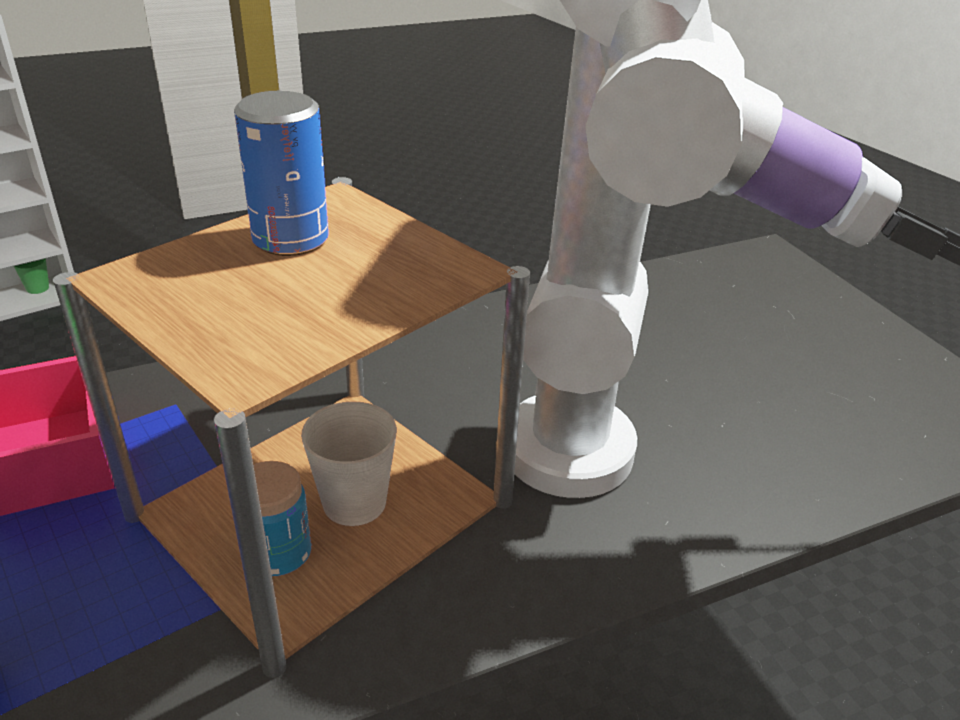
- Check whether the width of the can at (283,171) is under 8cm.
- yes
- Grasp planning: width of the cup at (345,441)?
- about 7.8cm
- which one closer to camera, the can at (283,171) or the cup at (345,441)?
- the can
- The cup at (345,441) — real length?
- about 11.7cm
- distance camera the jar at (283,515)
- about 74.7cm
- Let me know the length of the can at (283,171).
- about 13.2cm
